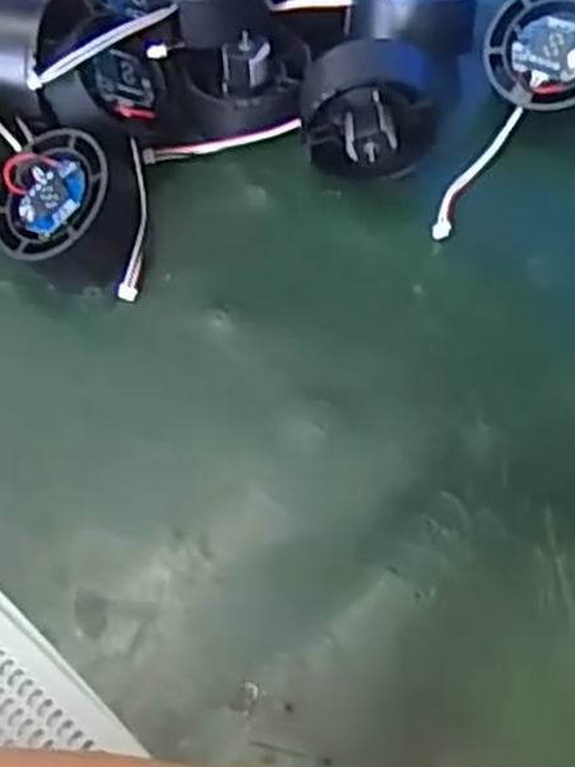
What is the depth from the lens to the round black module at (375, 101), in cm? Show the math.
Edges: (300, 109), (448, 109)
Real size across the view ≈ 5.9 cm
Size in the image = 448 - 300 = 148 px
Focal length ≈ 980 px
Distance from the camera = focal length × real size / size in the image = 980 × 5.9 / 148 = 39.1 cm
